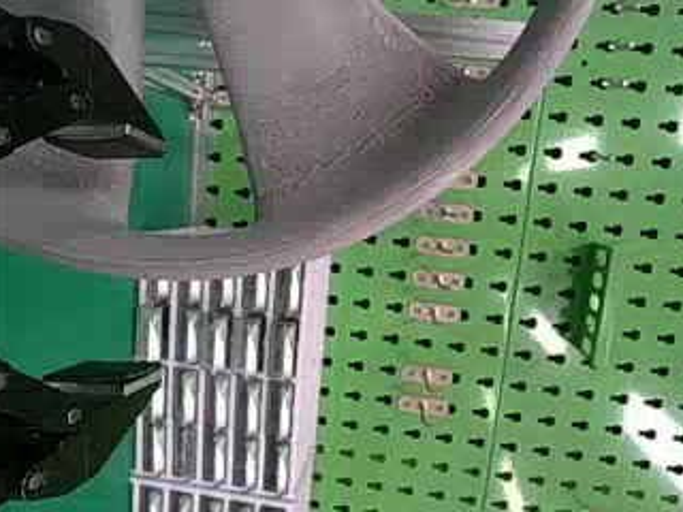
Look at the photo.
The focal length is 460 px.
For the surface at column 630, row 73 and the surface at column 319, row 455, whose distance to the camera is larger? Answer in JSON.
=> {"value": "surface at column 319, row 455"}
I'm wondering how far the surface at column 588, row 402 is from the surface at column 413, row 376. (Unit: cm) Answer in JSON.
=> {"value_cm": 24.8}
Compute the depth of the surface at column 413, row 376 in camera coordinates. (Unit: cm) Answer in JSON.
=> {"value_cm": 65.8}
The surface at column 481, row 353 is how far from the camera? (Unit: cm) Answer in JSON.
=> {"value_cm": 64.0}
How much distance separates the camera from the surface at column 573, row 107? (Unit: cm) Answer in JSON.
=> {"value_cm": 59.2}
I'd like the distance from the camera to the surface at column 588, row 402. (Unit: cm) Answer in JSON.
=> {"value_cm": 62.8}
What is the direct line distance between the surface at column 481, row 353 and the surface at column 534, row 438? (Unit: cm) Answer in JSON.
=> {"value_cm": 15.0}
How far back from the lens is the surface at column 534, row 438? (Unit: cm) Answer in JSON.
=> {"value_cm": 64.6}
